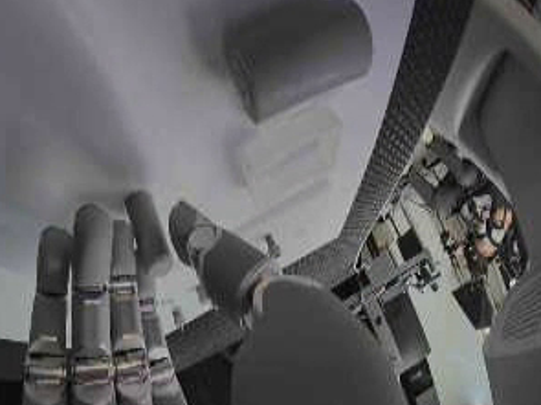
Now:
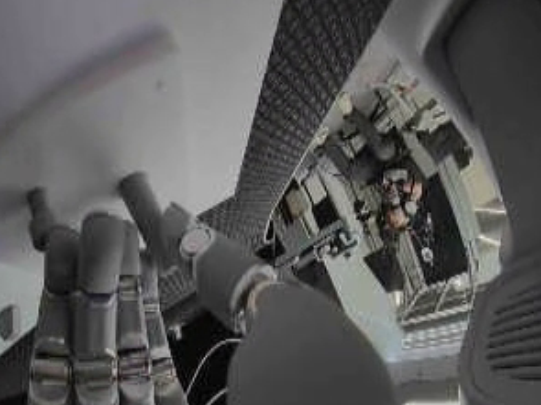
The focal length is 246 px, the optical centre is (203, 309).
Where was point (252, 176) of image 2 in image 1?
[349, 224]
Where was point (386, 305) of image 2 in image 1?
[474, 343]
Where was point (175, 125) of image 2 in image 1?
[321, 207]
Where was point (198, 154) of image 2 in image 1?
[325, 217]
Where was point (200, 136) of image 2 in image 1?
[328, 209]
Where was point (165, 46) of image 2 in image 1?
[325, 182]
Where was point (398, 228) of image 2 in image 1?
[487, 258]
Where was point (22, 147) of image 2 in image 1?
[273, 216]
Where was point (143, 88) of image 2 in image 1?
[315, 197]
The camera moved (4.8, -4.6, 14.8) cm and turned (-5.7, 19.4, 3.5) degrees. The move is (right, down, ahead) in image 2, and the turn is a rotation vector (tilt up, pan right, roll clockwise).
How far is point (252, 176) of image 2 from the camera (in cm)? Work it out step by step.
In image 1: (349, 224)
Lens distortion: too large to triangulate
Depth by eye ~ 22.6 cm
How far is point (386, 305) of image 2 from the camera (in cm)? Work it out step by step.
In image 1: (474, 343)
Lens distortion: too large to triangulate
Depth by eye ~ 309.6 cm
